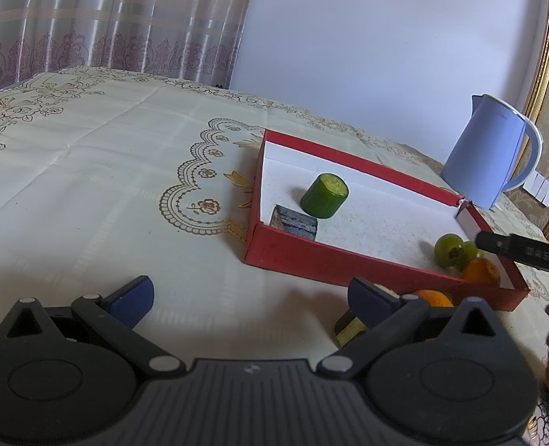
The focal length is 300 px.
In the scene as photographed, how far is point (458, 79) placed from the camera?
89.0cm

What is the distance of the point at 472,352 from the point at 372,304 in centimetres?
5.9

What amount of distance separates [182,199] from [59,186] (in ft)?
0.345

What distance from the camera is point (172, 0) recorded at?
71.6 cm

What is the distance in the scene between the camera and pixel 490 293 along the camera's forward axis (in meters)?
0.213

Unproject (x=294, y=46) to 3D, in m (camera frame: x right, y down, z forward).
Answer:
(0.096, -0.728, 1.070)

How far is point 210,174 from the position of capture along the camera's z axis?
0.275 meters

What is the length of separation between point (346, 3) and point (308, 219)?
1156 mm

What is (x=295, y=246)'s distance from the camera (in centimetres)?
18.1

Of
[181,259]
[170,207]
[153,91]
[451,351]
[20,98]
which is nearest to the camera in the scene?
[451,351]

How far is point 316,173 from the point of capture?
13.52 inches

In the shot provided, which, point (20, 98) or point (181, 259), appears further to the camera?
point (20, 98)

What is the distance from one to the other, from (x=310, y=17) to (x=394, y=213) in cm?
105.5

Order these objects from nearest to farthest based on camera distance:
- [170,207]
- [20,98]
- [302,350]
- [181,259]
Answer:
[302,350] < [181,259] < [170,207] < [20,98]

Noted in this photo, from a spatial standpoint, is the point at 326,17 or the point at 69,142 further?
the point at 326,17

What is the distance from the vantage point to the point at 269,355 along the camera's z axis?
142 millimetres

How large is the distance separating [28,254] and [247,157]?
0.830 feet

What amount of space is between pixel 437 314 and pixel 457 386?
0.044 meters

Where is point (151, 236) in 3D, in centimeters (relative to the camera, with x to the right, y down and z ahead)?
(-8.2, 0.9, 18.5)

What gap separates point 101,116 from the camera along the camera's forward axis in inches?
12.18

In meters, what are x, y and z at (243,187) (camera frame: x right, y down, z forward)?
(-0.029, -0.034, 0.276)

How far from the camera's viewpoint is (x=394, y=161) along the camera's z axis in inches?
21.03

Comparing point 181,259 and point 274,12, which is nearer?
point 181,259
